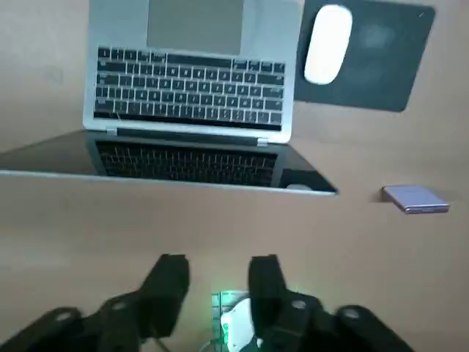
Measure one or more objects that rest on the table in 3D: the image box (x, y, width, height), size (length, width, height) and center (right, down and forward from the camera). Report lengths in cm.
1. purple smartphone: [383, 185, 66, 29], [8.0, 1.7, 8.4], [32.9, 4.0, 52.0] cm

